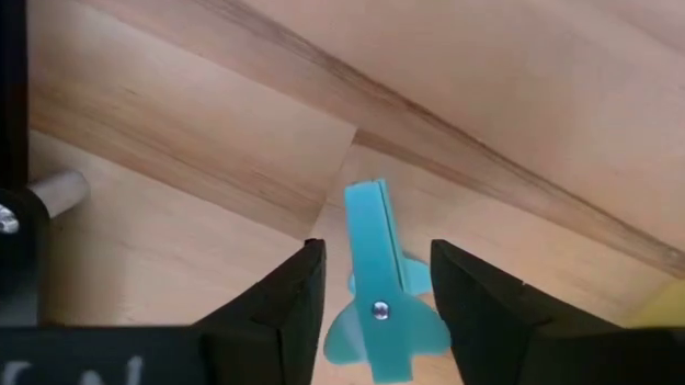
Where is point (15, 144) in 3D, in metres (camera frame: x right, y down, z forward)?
(-0.106, -0.016, 0.116)

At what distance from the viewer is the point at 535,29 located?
0.311ft

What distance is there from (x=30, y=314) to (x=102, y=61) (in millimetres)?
92

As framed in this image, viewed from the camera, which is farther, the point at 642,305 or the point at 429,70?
the point at 642,305

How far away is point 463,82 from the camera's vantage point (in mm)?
102

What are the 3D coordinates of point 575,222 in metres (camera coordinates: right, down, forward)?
(0.079, 0.010, 0.117)

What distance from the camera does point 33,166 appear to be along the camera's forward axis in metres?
0.123

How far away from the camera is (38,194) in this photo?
11.3cm

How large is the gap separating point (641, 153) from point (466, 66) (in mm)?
62

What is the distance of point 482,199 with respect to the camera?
4.58 inches

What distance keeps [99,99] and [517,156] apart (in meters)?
0.133

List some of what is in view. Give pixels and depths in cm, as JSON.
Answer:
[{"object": "light-blue staple remover", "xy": [377, 283], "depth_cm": 9.3}]

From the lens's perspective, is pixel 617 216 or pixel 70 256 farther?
pixel 70 256

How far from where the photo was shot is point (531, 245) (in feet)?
0.401

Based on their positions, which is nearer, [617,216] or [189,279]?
[617,216]

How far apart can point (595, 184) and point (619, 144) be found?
0.55 inches

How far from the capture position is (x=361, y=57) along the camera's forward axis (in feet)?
0.332

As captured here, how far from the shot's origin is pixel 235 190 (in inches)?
4.82
